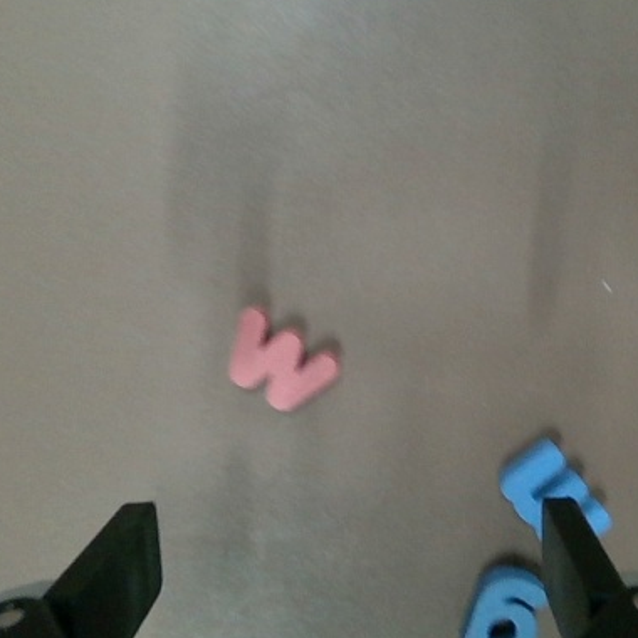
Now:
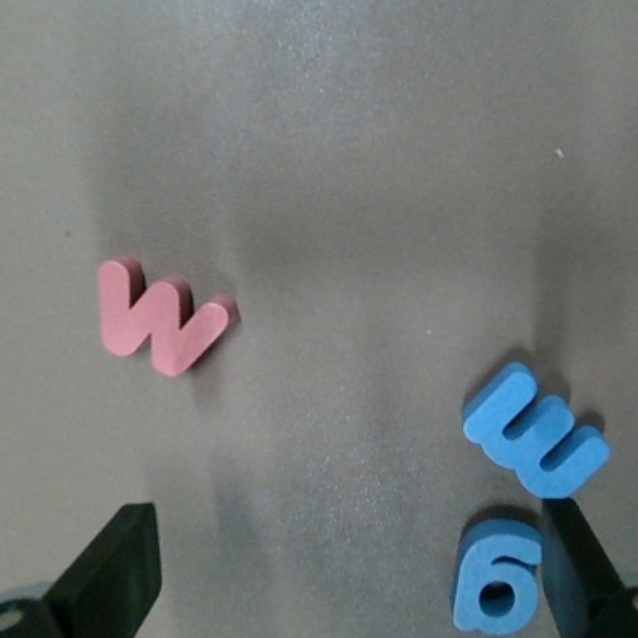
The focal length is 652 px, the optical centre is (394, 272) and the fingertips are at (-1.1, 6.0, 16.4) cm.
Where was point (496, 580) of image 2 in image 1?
[503, 617]
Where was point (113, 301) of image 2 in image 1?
[246, 340]
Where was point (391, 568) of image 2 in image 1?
[412, 599]
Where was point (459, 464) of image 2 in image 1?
[488, 515]
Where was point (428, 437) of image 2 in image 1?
[467, 489]
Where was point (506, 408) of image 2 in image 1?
[536, 474]
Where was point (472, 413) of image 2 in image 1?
[508, 475]
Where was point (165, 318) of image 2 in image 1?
[285, 361]
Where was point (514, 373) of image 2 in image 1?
[546, 447]
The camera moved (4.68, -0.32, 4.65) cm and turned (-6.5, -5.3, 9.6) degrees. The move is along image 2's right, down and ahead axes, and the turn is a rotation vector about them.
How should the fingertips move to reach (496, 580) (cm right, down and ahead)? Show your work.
In image 1: (503, 617)
Lens distortion: small
With the camera's turn undone = (503, 617) rotated by (6.5, 5.3, -9.6) degrees = (608, 507)
Parallax in x = 608 − 496 = 112 px
Pixels from centre = 608 − 394 = 214 px
Depth = (focal length × move right − pixels from centre × move ahead) / parallax = (652 × 4.68 − 214 × 4.65) / 112 = (3051.36 − 995.1) / 112 = 2056.26 / 112 = 18.4 cm
Right of the camera = (x − centre x) × depth / focal length = (496 − 394) × 18.4 / 652 = 2.9 cm
Down from the camera = (y − centre y) × depth / focal length = (580 − 272) × 18.4 / 652 = 8.7 cm
Offset = (right, down, depth) − fingertips = (2.9, 8.7, 18.4) − (-1.1, 6.0, 16.4) = (4.0, 2.7, 2.0) cm
Between the fingers? no
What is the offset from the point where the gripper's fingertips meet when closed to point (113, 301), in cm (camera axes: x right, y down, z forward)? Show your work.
In image 1: (246, 340)
Lens distortion: small
With the camera's turn undone = (246, 340) rotated by (6.5, 5.3, -9.6) degrees = (316, 284)
Parallax in x = 316 − 113 = 203 px
Pixels from centre = 316 − 394 = -78 px
Depth = (focal length × move right − pixels from centre × move ahead) / parallax = (652 × 4.68 − (-78) × 4.65) / 203 = (3051.36 − (-362.7)) / 203 = 3414.06 / 203 = 16.8 cm
Right of the camera = (x − centre x) × depth / focal length = (113 − 394) × 16.8 / 652 = -7.2 cm
Down from the camera = (y − centre y) × depth / focal length = (301 − 272) × 16.8 / 652 = 0.7 cm
Offset = (right, down, depth) − fingertips = (-7.2, 0.7, 16.8) − (-1.1, 6.0, 16.4) = (-6.1, -5.3, 0.4) cm
Between the fingers? no
